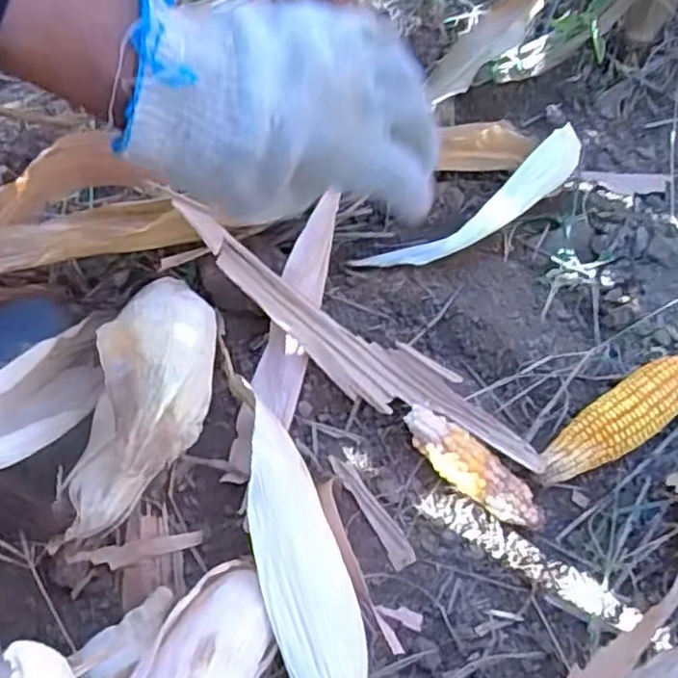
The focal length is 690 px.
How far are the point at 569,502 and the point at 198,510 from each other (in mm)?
269

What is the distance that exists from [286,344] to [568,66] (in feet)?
1.472

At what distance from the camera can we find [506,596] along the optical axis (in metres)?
0.483

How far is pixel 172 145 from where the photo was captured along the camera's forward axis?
0.288 metres

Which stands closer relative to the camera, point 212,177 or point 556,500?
point 212,177

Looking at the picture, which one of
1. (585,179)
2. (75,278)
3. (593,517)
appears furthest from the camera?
(585,179)

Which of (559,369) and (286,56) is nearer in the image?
(286,56)

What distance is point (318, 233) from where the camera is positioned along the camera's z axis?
1.750ft

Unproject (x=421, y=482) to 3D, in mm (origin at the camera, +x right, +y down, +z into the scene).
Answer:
(60, 105, 502)

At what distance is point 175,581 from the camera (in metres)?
0.458

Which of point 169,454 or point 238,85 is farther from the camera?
point 169,454

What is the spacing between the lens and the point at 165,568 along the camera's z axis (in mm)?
458

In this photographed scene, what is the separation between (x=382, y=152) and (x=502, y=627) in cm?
33.8

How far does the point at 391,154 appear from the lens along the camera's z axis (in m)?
0.321

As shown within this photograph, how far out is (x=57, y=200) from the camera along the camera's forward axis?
61.3 cm

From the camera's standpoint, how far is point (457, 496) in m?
0.498

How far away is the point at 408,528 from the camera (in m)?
0.491

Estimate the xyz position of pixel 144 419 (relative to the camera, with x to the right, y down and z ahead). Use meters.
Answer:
(-0.116, 0.048, 0.413)

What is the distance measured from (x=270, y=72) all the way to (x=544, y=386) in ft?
1.127

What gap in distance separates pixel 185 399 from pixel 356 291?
0.207 meters

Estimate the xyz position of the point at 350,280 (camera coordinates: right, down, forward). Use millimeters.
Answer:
(10, -51, 602)

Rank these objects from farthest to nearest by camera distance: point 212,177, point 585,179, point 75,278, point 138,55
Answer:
point 585,179
point 75,278
point 212,177
point 138,55

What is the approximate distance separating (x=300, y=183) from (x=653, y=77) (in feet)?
1.853
